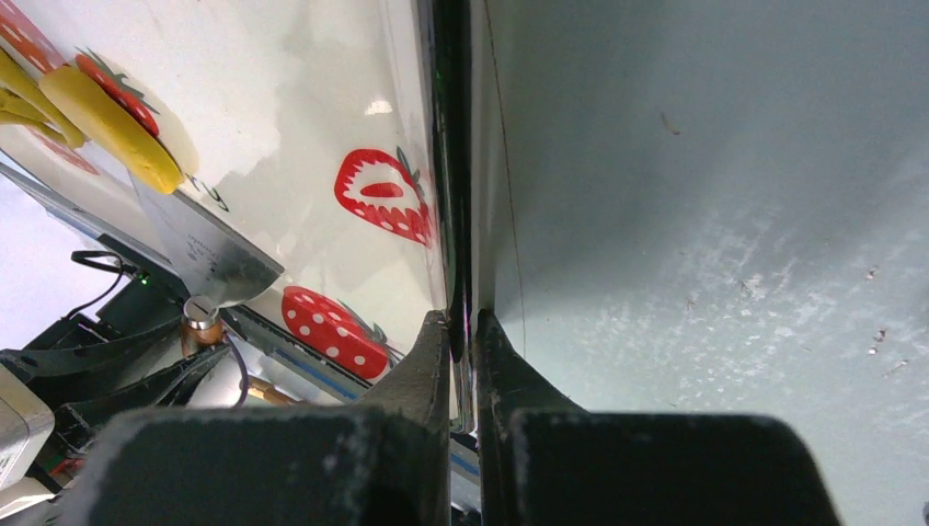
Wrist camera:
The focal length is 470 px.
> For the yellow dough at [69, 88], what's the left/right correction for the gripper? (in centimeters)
left 13.1
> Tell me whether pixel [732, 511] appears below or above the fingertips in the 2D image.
below
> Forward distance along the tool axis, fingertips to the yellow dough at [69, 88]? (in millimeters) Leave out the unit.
61
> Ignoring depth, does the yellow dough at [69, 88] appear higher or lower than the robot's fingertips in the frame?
higher
